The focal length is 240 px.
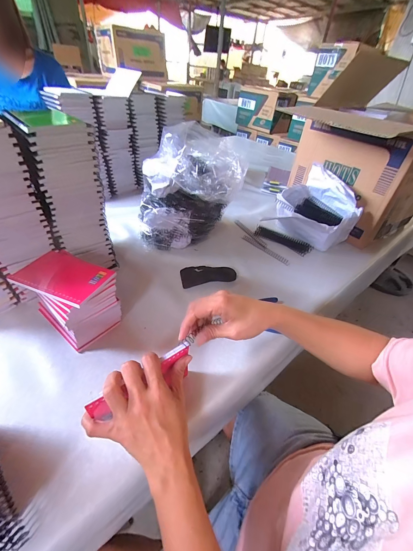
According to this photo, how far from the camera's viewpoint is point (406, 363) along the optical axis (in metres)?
0.295

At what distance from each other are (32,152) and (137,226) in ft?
1.012

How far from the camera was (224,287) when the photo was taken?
51.3cm

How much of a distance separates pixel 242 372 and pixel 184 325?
137 mm

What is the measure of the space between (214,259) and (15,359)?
414 mm

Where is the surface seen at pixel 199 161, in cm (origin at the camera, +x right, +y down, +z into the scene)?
(-1.6, -25.2, 53.9)

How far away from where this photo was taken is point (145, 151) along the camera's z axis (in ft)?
2.631

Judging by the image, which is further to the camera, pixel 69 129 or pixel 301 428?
pixel 301 428

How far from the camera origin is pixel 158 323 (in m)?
0.439

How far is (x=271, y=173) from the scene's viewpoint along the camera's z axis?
3.443ft

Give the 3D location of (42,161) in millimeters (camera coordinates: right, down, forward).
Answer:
(-240, -167, 357)

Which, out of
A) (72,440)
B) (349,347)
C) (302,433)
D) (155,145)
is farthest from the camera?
(155,145)

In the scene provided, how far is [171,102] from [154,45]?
1200mm

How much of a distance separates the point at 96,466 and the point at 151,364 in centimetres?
13.4

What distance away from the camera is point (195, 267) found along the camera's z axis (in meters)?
0.549

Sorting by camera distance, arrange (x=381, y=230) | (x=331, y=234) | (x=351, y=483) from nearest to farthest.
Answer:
(x=351, y=483), (x=331, y=234), (x=381, y=230)

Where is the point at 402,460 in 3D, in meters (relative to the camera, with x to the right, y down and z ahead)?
(0.160, 0.150, 0.198)

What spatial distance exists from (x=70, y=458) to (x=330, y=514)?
0.928ft

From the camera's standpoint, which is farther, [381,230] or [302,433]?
[381,230]

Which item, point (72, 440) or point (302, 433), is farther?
point (302, 433)

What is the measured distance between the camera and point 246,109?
1986mm

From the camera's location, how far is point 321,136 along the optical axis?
2.139 ft

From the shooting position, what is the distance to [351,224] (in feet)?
1.990
